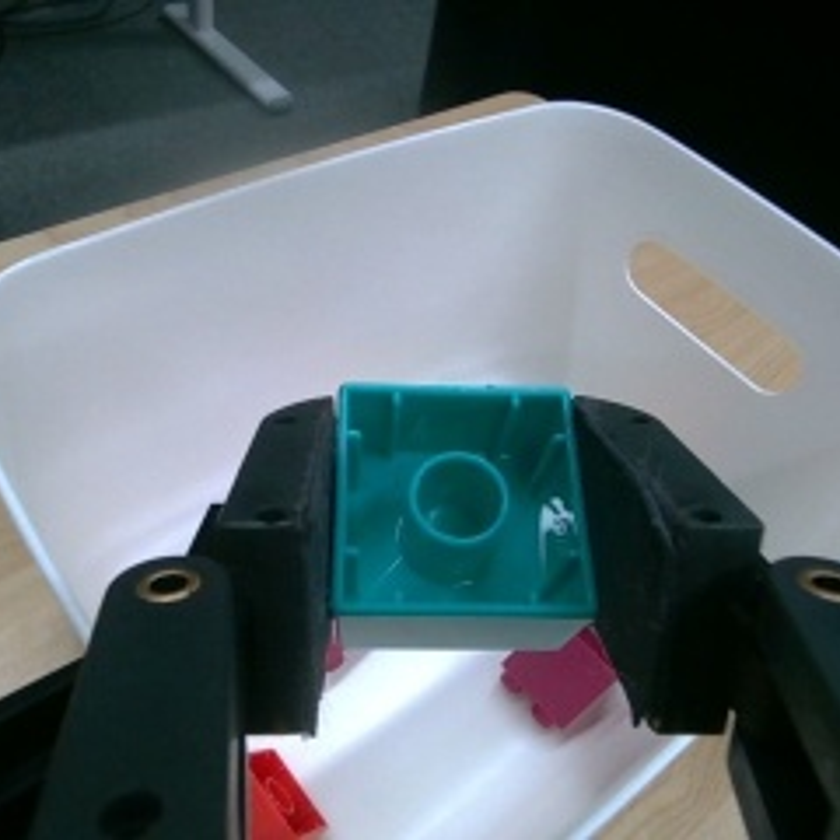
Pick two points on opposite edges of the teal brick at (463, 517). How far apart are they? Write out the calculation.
Actual size ≈ 3.3 cm
Edge pixels: (463, 386), (463, 645)
Size in the image = 645 − 386 = 259 px
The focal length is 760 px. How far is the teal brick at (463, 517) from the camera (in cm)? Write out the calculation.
Distance from the camera = focal length × actual size / size in the image = 760 × 3.3 / 259 = 9.7 cm
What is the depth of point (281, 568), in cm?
7.4
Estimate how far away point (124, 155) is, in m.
1.55
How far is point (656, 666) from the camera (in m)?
0.08
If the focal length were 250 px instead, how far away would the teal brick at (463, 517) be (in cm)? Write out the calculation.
Distance from the camera = focal length × actual size / size in the image = 250 × 3.3 / 259 = 3.2 cm
